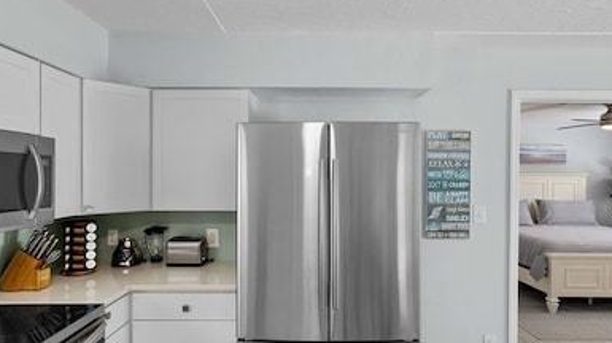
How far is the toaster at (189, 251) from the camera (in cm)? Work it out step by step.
Edges: (164, 251), (209, 251)
Real span ≈ 27.4 cm
Span in pixels = 209 − 164 = 45 px
Focal length ≈ 490 px
Depth = focal length × real span ÷ span in pixels = 490 × 27.4 ÷ 45 = 298.4 cm
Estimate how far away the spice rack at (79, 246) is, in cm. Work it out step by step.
Edges: (79, 218), (80, 275)
Real span ≈ 33.3 cm
Span in pixels = √((80 − 79)² + (275 − 218)²) = 57 px
Depth = focal length × real span ÷ span in pixels = 490 × 33.3 ÷ 57 = 286.3 cm
